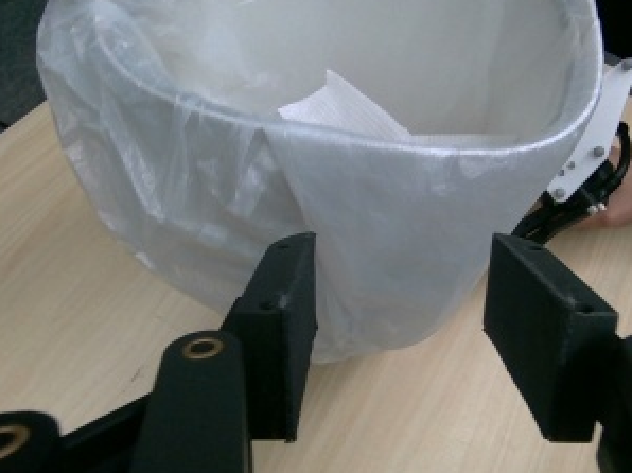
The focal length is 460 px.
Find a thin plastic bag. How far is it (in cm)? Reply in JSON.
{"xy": [185, 68], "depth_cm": 22.4}
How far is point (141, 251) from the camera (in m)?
0.199
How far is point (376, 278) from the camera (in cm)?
18.7
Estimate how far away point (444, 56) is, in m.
0.292
